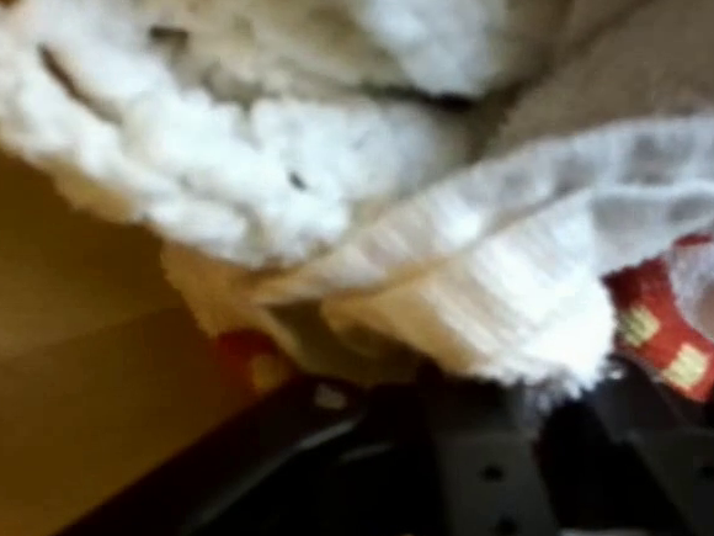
**How much is the distance from the surface at 268,406 to the surface at 675,457? Round it.**
2 in.

**How much is the distance from the surface at 517,261 to the surface at 3,504?
[a] 5 in [b] 3 in**
a

**How much is the distance from the surface at 637,350 to the surface at 538,524?
[a] 4 in [b] 8 in [c] 2 in**
c

**Between the surface at 3,504 and the surface at 283,399, which is further from where the shot was taken?
[a] the surface at 3,504 [b] the surface at 283,399**
a

**Which is more close to camera, the surface at 637,350 or the surface at 538,524?
[a] the surface at 637,350 [b] the surface at 538,524**
b

**Tell me the distance between the camera and the surface at 268,406.
[a] 3 in [b] 5 in**
b

**How far is the surface at 675,457 from me, looking through this camera?
[a] 3 in [b] 4 in**
b

